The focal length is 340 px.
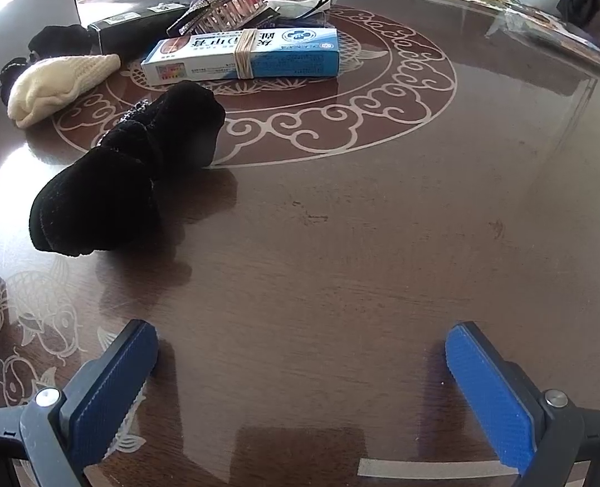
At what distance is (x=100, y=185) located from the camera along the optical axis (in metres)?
0.105

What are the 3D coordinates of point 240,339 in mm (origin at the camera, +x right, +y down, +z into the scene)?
(-21, 34, 118)

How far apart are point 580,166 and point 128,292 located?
28.2 cm

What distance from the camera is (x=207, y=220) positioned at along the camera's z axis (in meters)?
0.149

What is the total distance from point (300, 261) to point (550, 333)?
0.114 metres

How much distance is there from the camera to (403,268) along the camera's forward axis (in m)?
0.135

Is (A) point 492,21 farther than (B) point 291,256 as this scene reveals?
Yes

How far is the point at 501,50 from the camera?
0.288 metres

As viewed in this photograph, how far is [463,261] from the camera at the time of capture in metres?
0.136

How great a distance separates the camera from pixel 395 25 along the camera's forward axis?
305mm

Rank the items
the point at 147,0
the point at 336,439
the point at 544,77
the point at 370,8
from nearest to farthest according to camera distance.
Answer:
the point at 336,439
the point at 544,77
the point at 370,8
the point at 147,0

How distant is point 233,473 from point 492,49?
1.369 ft

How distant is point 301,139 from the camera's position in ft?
0.597

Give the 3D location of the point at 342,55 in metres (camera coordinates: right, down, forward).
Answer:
(0.035, -0.153, 0.248)

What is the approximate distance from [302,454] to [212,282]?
2.85 inches

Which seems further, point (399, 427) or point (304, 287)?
point (304, 287)

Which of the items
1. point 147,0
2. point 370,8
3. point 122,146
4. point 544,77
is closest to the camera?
point 122,146

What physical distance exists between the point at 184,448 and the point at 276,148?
14.7 cm

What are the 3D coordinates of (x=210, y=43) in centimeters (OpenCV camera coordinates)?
(-6.5, -14.4, 21.2)

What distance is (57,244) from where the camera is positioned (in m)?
0.098

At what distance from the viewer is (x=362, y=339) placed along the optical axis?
11.8 cm

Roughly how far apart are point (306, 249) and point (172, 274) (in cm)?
5.6

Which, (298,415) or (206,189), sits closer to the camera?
(298,415)
